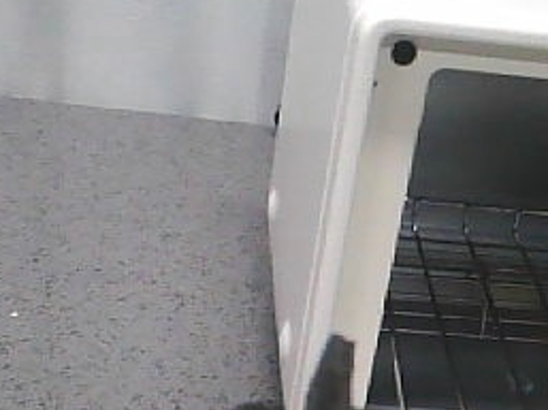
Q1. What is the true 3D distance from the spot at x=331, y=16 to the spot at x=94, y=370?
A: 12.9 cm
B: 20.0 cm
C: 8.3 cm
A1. B

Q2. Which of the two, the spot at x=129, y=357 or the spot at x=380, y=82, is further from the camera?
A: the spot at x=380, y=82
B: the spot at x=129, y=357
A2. B

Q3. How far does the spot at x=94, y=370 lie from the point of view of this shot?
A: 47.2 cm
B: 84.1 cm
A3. A

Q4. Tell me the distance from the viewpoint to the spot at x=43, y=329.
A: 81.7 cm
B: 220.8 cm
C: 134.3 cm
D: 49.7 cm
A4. D

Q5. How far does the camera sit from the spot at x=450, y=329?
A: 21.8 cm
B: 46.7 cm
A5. B

